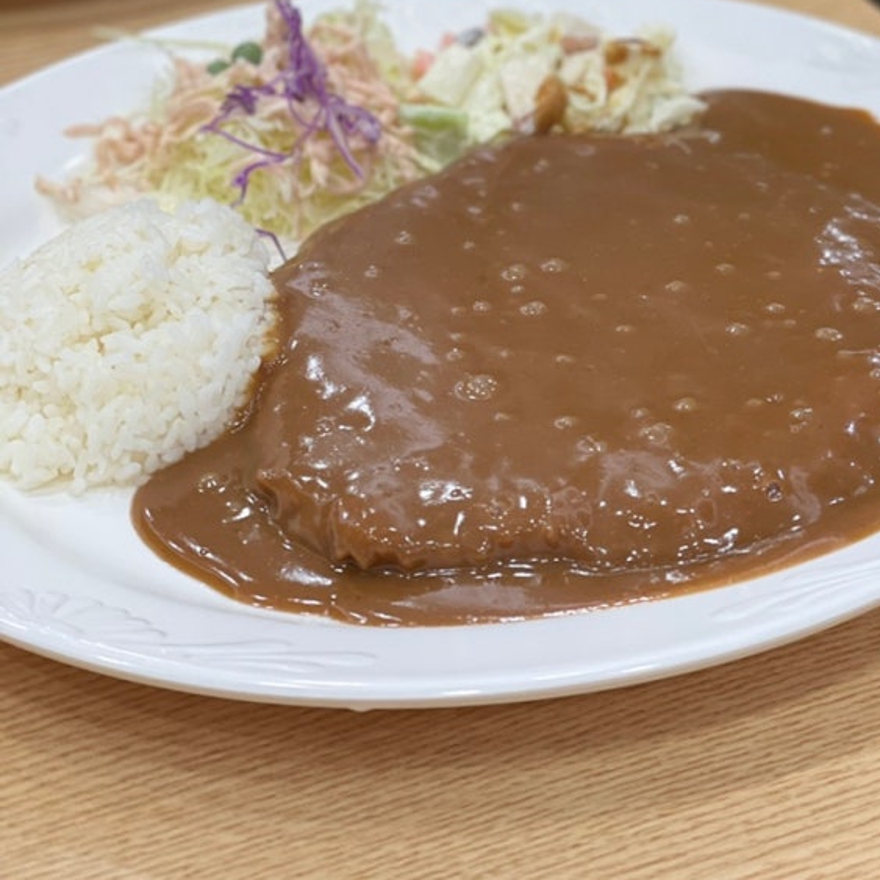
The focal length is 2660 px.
**Question:** Can u tell how long the shredded cabbage salad at (361, 113) is
[millimetres] Format: JSON
**Answer:** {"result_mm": 184}

**Question:** How far does the shredded cabbage salad at (361, 113) lie from the point of view of this shot, in millimetres? Format: JSON
**Answer:** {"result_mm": 743}

